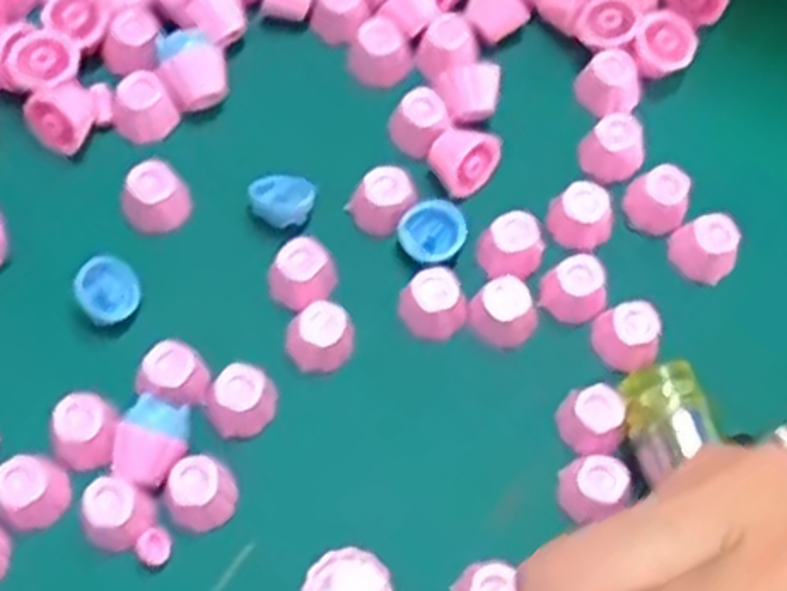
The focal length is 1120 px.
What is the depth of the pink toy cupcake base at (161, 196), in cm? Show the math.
Endpoints: (156, 159), (156, 234)
True size ≈ 2.3 cm
Apparent size = 234 - 159 = 75 px
Distance from the camera = focal length × true size / apparent size = 1120 × 2.3 / 75 = 34.3 cm
